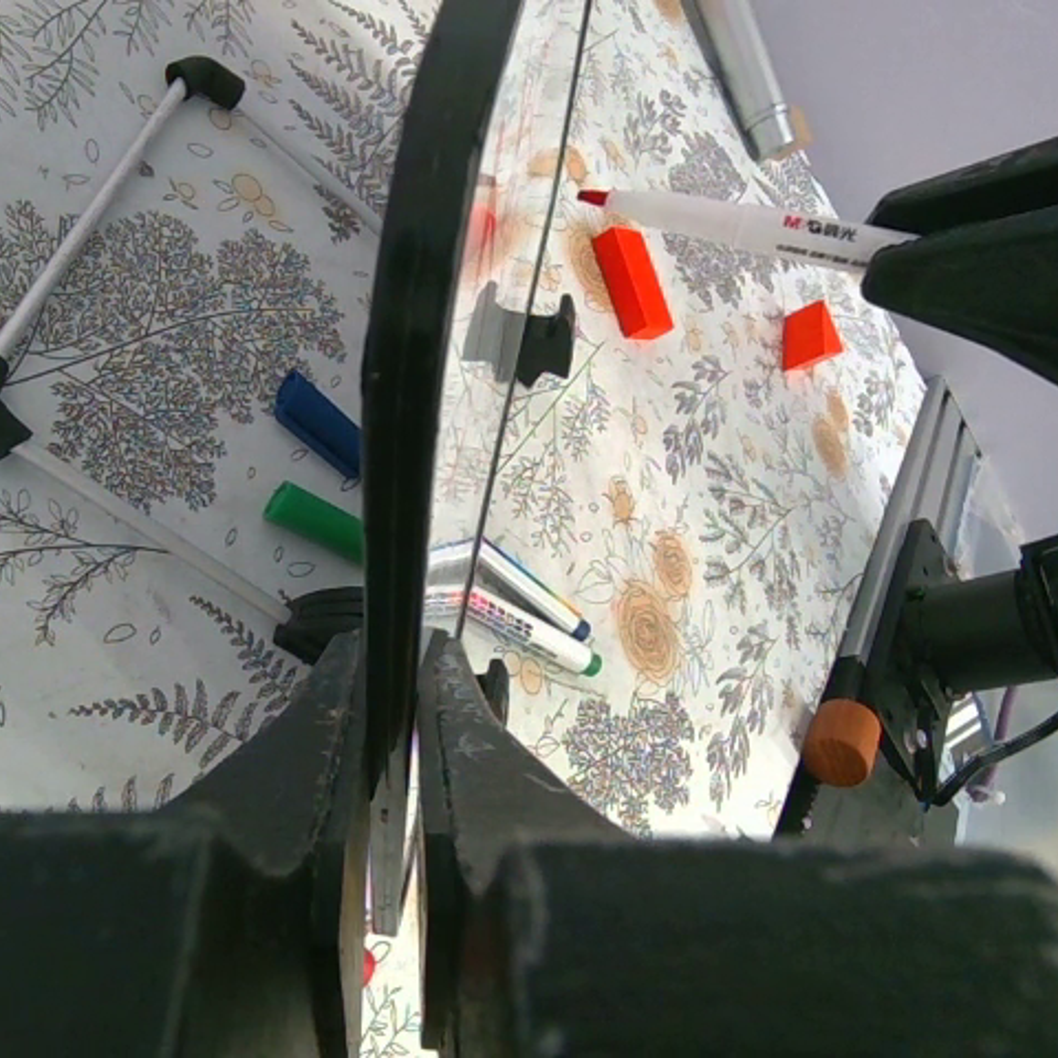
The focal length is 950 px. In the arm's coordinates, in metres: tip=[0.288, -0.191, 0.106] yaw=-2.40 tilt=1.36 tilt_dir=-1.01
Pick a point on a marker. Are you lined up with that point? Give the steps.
Marker: pixel (816, 241)
Where the gripper would land if lowered straight down: (116, 753)
Error right in the image ≈ 0.079 m
Error up in the image ≈ 0.096 m
Image right, in the arm's axes = (cos(yaw), sin(yaw)) = (cos(-2.40), sin(-2.40)) = (-0.737, -0.675)
Image up, in the arm's axes = (-sin(yaw), cos(yaw)) = (0.675, -0.737)
Move = error right × image right + error up × image up = 0.079 × (-0.737, -0.675) + 0.096 × (0.675, -0.737) = (0.007, -0.124) m
New position = tip + move = (0.288, -0.191) + (0.007, -0.124) = (0.295, -0.315) m
Length of the move = √(0.007² + (-0.124)²) = 0.124 m
Lined up (within 0.02 m)? 0.124 ≥ 0.02, so no
